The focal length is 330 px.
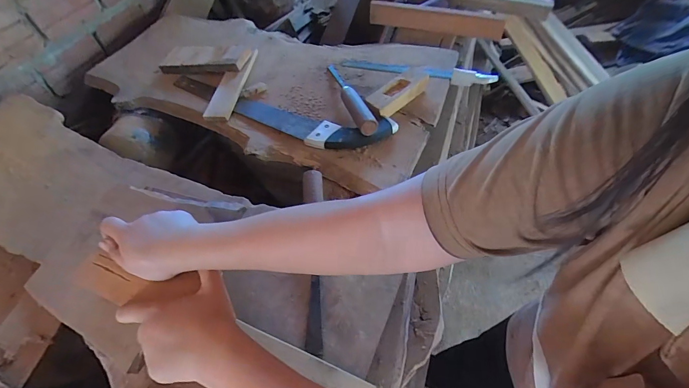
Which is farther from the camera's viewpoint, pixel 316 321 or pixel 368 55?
pixel 368 55

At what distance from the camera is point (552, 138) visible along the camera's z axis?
204 mm

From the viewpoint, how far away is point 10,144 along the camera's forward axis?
65.3 cm

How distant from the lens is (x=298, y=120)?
25.85 inches

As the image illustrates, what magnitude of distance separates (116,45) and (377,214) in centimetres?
110.2

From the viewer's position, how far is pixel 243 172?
39.16 inches

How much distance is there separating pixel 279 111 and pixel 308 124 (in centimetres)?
7.0

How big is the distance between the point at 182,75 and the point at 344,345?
70.7 cm

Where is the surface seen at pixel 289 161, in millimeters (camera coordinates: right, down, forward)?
(-104, -61, 629)

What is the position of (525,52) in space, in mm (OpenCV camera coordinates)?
(533, -417, 968)

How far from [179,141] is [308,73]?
40.6 cm

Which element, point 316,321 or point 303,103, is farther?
point 303,103

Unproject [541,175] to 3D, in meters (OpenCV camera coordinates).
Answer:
(0.125, -0.012, 0.208)

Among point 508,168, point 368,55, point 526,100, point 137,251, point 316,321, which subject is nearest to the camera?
point 508,168

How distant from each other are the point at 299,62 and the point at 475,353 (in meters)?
0.87

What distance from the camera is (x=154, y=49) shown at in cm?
93.9

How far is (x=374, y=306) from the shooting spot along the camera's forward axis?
44.8 centimetres

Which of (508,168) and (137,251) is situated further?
(137,251)

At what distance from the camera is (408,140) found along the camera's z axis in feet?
2.00

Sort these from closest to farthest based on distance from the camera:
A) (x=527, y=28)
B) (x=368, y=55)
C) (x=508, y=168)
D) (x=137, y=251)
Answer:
1. (x=508, y=168)
2. (x=137, y=251)
3. (x=368, y=55)
4. (x=527, y=28)

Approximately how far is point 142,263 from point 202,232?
2.91 inches

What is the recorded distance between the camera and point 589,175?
0.19 metres

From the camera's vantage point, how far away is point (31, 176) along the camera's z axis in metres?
0.59
